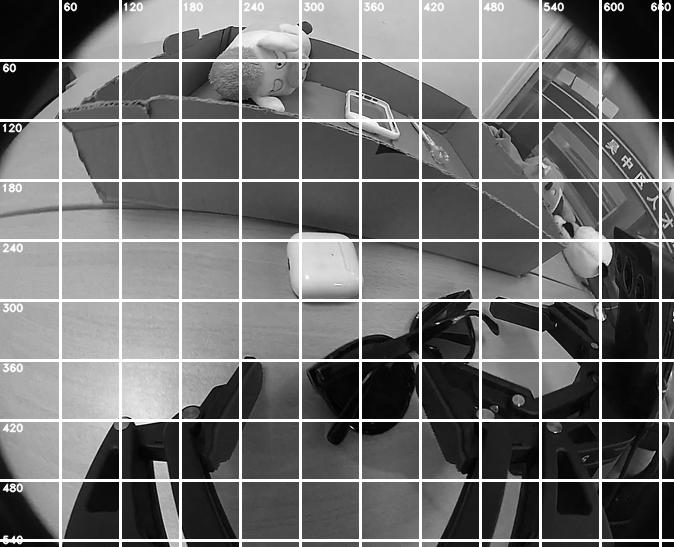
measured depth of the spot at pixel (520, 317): 16.7 cm.
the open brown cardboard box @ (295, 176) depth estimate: 12.5 cm.
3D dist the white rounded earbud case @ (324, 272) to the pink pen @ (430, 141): 30.9 cm.
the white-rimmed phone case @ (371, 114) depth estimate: 31.4 cm.
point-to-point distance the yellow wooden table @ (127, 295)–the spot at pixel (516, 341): 30.9 cm.
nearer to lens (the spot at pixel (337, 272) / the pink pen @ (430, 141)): The spot at pixel (337, 272).
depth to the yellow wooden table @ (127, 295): 10.4 cm.
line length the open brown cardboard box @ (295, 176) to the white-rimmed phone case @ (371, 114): 28.4 cm.
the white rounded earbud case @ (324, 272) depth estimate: 13.8 cm.
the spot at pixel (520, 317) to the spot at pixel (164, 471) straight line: 25.0 cm.
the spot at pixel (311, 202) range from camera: 14.5 cm.
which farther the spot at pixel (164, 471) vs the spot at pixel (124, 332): The spot at pixel (124, 332).
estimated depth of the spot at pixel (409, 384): 13.5 cm.
